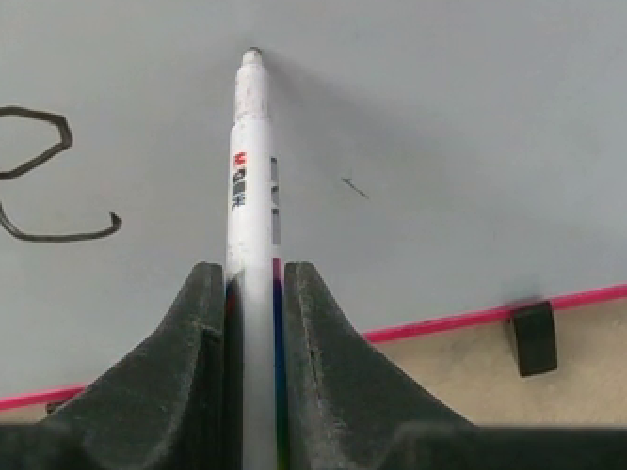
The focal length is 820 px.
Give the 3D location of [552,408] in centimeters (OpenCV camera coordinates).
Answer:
(8.3, 6.1, 29.5)

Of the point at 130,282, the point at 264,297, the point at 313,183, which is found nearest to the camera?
the point at 264,297

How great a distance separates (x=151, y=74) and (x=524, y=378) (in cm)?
17.5

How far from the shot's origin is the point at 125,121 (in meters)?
0.210

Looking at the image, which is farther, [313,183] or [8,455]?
[313,183]

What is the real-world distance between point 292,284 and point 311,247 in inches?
4.64

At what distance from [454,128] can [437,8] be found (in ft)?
0.122

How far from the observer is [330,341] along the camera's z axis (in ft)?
0.340

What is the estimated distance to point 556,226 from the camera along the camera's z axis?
24.8 centimetres

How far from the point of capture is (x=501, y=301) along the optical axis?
0.268m

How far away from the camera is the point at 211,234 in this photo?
9.44 inches

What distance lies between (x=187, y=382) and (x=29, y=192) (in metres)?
0.153

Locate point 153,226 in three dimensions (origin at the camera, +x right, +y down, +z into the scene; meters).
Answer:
(-0.047, -0.003, 0.236)

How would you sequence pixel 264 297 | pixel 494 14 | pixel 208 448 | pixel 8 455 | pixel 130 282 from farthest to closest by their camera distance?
pixel 130 282, pixel 494 14, pixel 264 297, pixel 208 448, pixel 8 455

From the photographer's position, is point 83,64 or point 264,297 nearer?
point 264,297

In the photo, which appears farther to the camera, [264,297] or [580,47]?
[580,47]

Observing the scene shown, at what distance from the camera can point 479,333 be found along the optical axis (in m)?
0.301

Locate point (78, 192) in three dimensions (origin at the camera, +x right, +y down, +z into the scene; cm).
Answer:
(-6.6, -1.2, 22.5)

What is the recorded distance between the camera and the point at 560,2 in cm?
19.7

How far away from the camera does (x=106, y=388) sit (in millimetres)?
88

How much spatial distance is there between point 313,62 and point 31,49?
0.069 m

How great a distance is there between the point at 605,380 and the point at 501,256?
75 mm

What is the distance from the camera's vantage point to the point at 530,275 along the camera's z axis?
26.1cm
